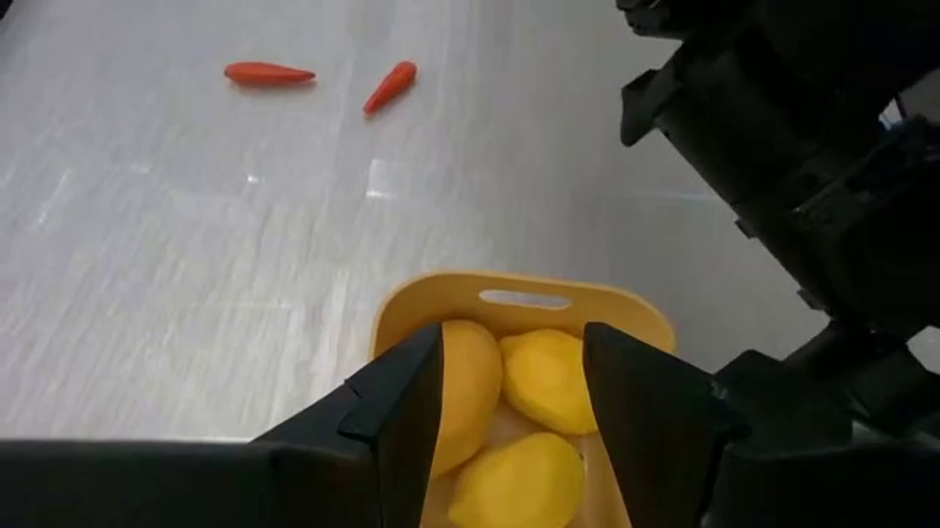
From the end effector fingertips to the orange stick at (400,79) it is 29.2 centimetres.
From the end effector fingertips to the yellow basket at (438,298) it is 13.6 centimetres.
